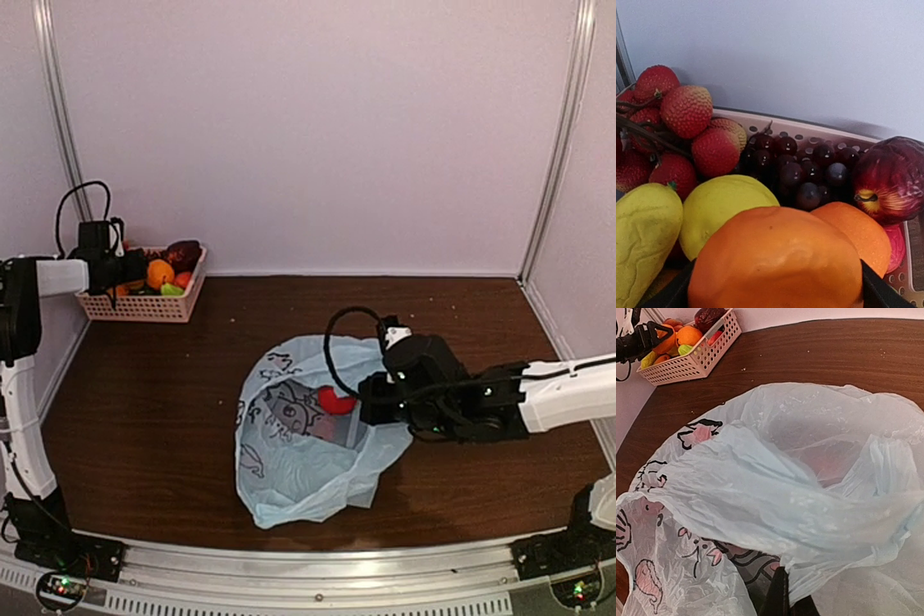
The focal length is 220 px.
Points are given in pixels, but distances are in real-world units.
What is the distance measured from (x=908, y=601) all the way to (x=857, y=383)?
291 mm

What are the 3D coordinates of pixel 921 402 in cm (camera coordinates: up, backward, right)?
(8.1, -23.8, 20.4)

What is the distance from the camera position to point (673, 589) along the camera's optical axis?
198 millimetres

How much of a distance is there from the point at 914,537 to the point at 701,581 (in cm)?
21.8

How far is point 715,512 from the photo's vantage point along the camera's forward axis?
134mm

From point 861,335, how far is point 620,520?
47.0 cm

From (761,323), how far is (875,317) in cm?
30.4

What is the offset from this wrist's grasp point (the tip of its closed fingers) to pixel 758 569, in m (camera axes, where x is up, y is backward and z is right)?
(-0.064, -0.127, -0.023)

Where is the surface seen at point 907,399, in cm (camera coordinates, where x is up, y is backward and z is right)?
(8.7, -25.0, 18.9)

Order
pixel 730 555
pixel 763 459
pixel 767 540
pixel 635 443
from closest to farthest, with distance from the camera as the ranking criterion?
pixel 767 540, pixel 763 459, pixel 730 555, pixel 635 443

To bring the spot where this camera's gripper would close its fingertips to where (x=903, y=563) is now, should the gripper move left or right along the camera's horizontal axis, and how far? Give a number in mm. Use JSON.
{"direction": "right", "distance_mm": 110}

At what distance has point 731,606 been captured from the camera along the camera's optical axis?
0.598ft

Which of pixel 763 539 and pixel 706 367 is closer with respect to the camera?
pixel 763 539

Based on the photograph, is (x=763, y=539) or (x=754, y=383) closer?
(x=763, y=539)

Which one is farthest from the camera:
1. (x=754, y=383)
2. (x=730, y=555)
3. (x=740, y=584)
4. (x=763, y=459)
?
(x=754, y=383)

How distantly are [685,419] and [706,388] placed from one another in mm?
88

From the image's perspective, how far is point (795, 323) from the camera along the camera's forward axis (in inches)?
18.18

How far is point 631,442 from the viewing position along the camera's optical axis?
0.508m

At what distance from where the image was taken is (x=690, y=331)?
0.451 metres

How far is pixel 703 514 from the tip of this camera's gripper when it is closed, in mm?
69

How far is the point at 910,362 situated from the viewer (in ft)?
0.897

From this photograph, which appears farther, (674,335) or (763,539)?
(674,335)

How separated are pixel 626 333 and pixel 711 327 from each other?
0.217 meters

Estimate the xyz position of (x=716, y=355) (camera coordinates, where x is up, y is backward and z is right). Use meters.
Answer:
(0.258, -0.480, -0.135)

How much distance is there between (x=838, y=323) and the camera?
15.57 inches

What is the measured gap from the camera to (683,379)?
52.0cm

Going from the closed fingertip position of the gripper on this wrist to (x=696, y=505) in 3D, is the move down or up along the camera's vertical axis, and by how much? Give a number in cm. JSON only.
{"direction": "up", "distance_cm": 2.5}
